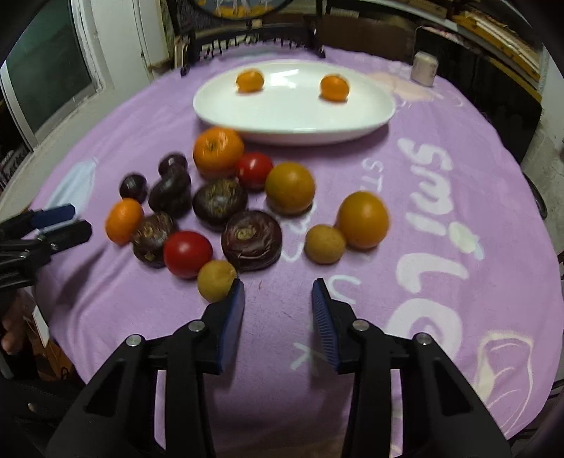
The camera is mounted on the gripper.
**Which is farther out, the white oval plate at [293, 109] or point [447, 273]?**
the white oval plate at [293, 109]

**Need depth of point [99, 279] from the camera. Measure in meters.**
0.13 meters

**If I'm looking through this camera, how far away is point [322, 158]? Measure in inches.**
8 inches

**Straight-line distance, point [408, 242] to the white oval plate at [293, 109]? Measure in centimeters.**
20 centimeters

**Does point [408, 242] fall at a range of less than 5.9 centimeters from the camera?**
no

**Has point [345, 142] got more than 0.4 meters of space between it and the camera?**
no

